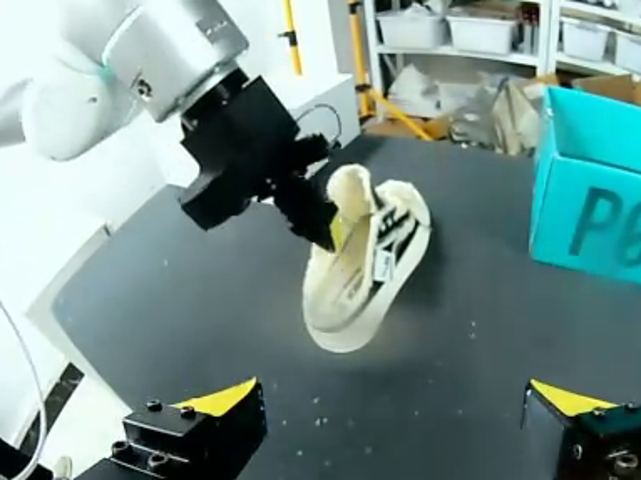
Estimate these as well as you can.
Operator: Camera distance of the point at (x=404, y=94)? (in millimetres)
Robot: The depth is 2500 millimetres.
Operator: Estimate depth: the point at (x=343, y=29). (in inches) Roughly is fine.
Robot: 85 inches, roughly.
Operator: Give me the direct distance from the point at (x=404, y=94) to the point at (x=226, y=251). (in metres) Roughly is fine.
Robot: I get 2.38 metres.
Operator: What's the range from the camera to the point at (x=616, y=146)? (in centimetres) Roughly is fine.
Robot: The point at (x=616, y=146) sits about 44 centimetres away.
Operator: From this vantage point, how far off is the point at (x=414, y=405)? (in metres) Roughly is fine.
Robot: I'd estimate 0.30 metres.
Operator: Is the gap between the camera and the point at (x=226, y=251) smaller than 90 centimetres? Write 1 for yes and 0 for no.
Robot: 1
